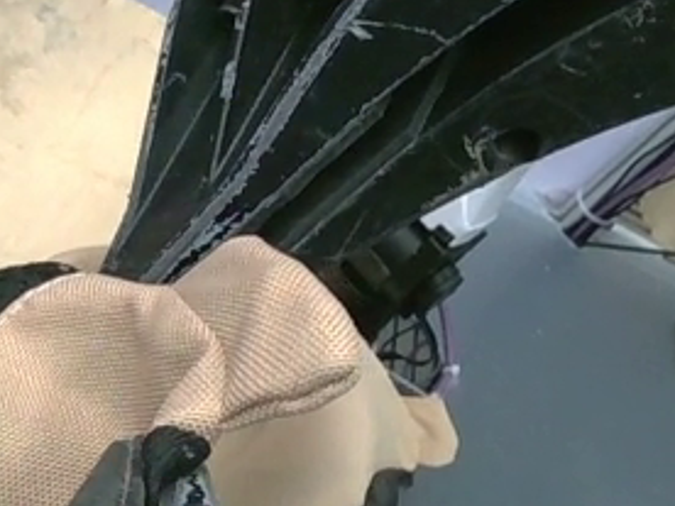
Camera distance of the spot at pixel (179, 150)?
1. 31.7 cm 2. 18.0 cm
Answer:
2
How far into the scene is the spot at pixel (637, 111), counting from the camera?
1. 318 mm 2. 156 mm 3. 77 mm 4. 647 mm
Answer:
2
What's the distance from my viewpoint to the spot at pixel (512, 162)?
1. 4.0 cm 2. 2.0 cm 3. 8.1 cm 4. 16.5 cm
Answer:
4
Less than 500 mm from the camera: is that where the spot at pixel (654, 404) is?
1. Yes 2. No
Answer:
2
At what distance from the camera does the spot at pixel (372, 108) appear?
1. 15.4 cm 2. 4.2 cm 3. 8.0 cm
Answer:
1
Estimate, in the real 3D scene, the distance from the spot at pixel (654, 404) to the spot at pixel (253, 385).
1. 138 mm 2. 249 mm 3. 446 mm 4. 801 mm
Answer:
4
